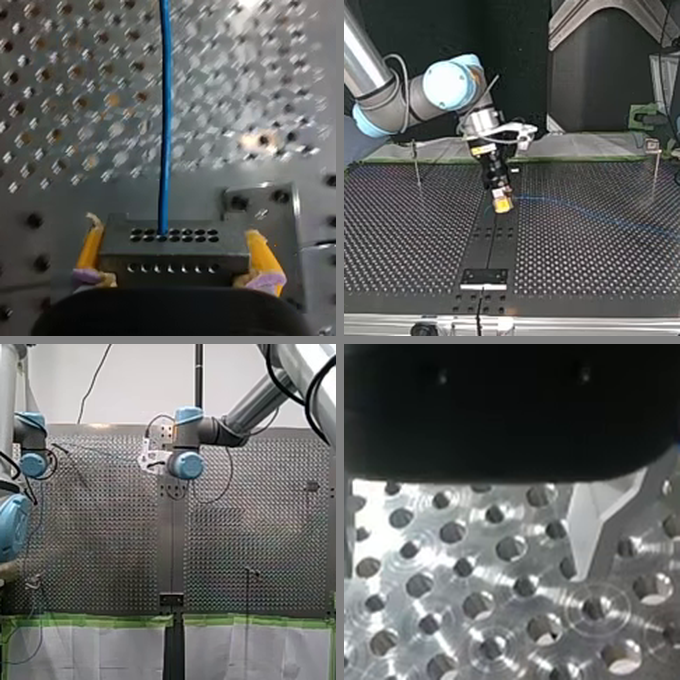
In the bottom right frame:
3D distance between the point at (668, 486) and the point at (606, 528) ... 2 in
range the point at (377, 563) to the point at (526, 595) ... 2 in
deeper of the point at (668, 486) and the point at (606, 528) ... The point at (668, 486)
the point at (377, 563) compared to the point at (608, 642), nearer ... The point at (608, 642)
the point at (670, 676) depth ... 6 in
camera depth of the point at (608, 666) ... 6 in
